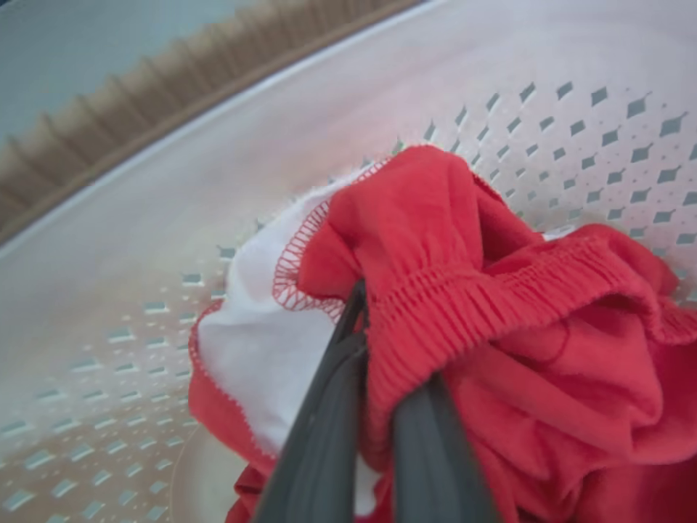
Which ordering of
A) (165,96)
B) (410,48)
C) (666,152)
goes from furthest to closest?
(666,152), (410,48), (165,96)

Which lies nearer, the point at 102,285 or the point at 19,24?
the point at 102,285

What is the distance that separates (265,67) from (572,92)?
105mm

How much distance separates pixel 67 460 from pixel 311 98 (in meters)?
0.146

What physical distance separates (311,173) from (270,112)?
26 mm

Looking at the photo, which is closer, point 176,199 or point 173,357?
point 176,199

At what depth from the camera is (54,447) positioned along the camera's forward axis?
116mm

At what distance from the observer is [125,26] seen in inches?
9.80

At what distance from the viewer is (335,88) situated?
0.284 feet

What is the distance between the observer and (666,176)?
0.382ft

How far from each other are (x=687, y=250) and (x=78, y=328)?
0.681 ft

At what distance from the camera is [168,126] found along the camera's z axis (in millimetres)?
72

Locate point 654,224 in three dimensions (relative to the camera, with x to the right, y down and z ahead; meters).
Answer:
(0.123, -0.015, 0.129)

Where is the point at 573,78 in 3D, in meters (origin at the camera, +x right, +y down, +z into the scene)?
(0.075, -0.061, 0.111)

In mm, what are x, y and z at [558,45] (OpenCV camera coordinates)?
(64, -66, 102)

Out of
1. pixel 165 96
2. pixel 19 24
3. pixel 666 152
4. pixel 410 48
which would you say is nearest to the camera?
pixel 165 96

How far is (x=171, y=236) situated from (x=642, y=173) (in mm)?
162

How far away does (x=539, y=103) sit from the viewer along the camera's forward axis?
0.395 feet

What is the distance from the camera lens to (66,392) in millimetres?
108

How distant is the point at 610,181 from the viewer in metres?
0.134

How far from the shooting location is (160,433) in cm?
15.9

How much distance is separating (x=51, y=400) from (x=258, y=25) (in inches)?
4.66

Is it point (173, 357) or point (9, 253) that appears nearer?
point (9, 253)
